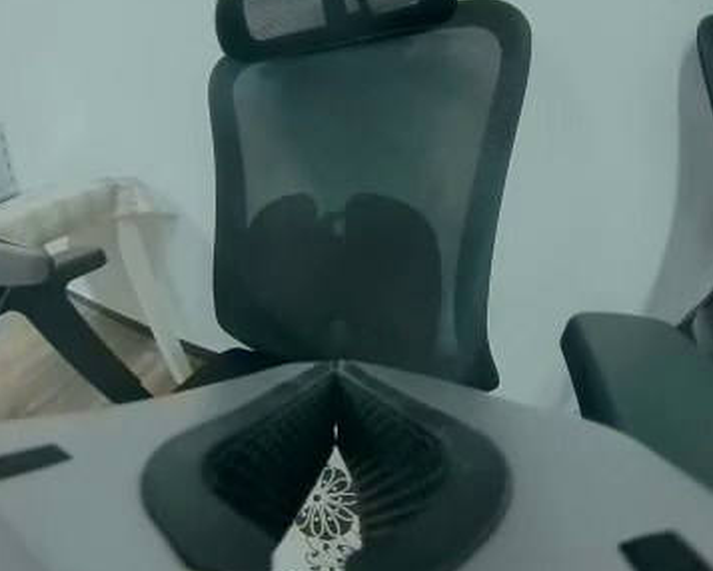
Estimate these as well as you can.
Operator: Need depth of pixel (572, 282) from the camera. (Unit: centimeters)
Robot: About 52.7 centimeters from the camera.
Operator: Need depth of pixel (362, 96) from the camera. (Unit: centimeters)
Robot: About 35.5 centimeters from the camera.
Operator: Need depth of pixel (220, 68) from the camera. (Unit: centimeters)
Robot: About 41.8 centimeters from the camera.
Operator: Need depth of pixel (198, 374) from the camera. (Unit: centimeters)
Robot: About 48.9 centimeters from the camera.
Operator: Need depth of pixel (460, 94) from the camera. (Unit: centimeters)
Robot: About 31.3 centimeters from the camera.
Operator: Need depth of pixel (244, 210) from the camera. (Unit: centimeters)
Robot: About 45.9 centimeters from the camera.
